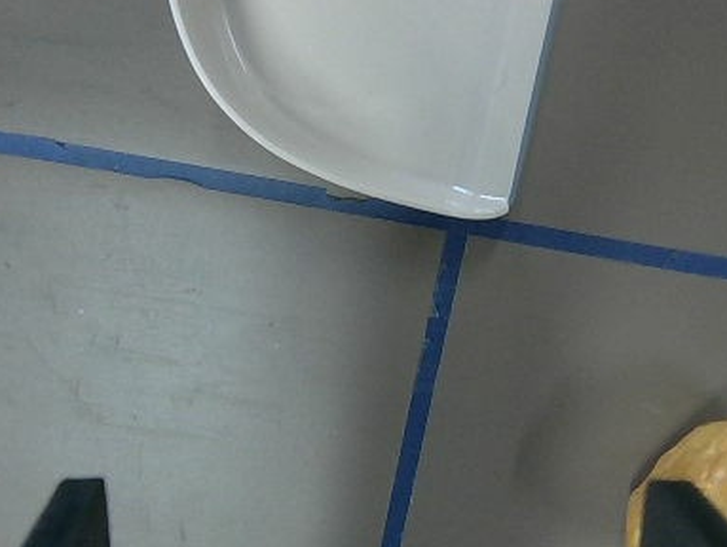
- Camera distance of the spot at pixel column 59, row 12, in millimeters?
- It's about 397mm away.
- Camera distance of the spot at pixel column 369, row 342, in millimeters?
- It's about 420mm away.
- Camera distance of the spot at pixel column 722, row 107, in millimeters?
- It's about 414mm away.
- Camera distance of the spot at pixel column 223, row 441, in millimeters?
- It's about 422mm away.
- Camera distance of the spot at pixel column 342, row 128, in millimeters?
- It's about 410mm away.
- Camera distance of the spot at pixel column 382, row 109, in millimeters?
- It's about 410mm away.
